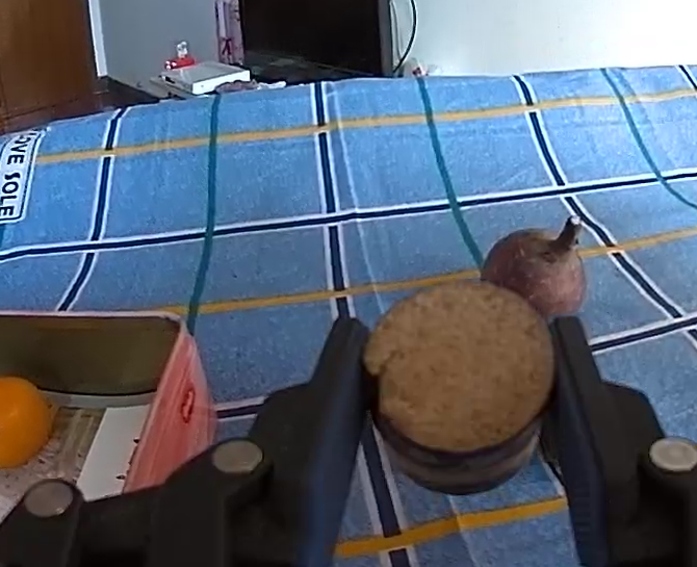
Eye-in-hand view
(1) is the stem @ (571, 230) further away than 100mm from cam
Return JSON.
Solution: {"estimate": true}
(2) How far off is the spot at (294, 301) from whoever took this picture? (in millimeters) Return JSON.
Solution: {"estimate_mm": 328}
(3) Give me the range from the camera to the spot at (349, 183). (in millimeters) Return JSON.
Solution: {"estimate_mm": 412}
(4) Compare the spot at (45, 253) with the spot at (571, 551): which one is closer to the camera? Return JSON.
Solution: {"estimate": "spot at (571, 551)"}
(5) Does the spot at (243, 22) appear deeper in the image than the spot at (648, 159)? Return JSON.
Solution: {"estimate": true}
